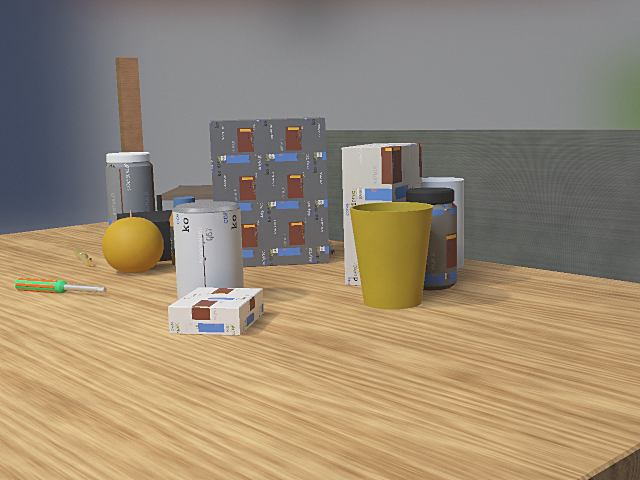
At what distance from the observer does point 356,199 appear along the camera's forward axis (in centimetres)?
98.3

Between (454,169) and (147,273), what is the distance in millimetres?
644

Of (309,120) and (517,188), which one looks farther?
(517,188)

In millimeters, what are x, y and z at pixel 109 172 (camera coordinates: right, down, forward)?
(-334, -107, 1326)

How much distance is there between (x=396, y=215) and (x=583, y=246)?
60.3 centimetres

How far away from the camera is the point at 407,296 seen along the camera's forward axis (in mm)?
878

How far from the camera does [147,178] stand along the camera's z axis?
4.383 ft

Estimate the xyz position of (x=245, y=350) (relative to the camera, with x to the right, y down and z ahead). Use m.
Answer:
(-0.066, 0.098, 0.745)

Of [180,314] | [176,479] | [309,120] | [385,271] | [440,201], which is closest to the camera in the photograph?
[176,479]

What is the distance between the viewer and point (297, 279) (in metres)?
1.049

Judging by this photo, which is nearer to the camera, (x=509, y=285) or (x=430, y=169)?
(x=509, y=285)

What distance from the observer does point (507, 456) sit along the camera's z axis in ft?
1.655

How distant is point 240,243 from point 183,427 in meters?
0.374

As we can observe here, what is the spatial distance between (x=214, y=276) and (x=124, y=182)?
48.2cm

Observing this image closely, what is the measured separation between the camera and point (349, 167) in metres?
0.981

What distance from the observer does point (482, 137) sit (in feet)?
4.799

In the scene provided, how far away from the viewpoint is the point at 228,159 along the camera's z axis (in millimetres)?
1116
